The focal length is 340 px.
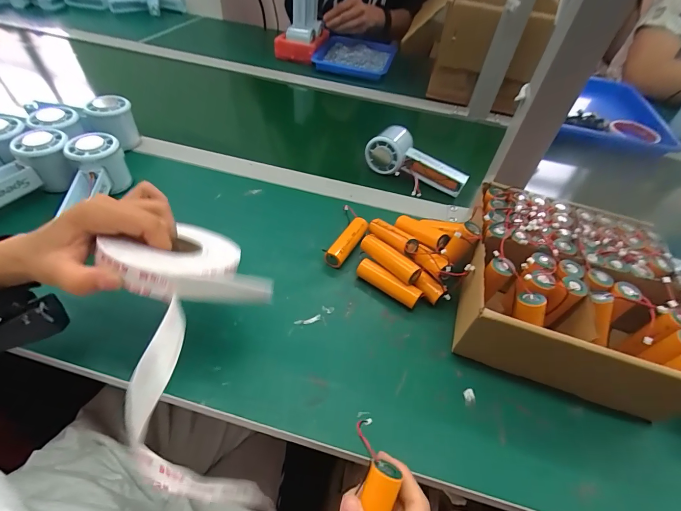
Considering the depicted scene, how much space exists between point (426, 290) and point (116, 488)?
0.36 metres

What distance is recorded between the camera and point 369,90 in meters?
0.73

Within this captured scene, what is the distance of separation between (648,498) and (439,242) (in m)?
0.26

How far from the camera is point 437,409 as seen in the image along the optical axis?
0.29 m

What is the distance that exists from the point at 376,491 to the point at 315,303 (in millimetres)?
176

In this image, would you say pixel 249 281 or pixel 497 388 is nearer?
pixel 249 281

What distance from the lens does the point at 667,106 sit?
77.9 cm

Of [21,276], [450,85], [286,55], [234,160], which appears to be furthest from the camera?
[286,55]

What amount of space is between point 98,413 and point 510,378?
47.6cm

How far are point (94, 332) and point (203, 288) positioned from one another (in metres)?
0.15

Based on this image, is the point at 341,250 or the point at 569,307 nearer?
the point at 569,307

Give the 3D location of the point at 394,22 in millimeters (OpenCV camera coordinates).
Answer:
(150, -643, 935)

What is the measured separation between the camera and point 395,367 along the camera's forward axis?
12.38 inches

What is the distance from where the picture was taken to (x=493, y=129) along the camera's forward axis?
0.67 meters

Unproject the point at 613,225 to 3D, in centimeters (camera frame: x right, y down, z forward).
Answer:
(29.0, -3.1, 36.0)

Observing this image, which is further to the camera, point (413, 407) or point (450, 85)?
point (450, 85)

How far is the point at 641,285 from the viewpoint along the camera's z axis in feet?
1.02

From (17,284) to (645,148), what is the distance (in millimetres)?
923

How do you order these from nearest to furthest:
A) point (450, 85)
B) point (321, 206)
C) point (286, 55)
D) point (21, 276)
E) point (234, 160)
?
point (21, 276)
point (321, 206)
point (234, 160)
point (450, 85)
point (286, 55)

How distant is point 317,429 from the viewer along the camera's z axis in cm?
27.0

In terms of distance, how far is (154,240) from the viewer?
0.26m

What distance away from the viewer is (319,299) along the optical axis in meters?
0.36

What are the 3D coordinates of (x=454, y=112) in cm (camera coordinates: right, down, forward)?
(23.1, -28.9, 68.7)
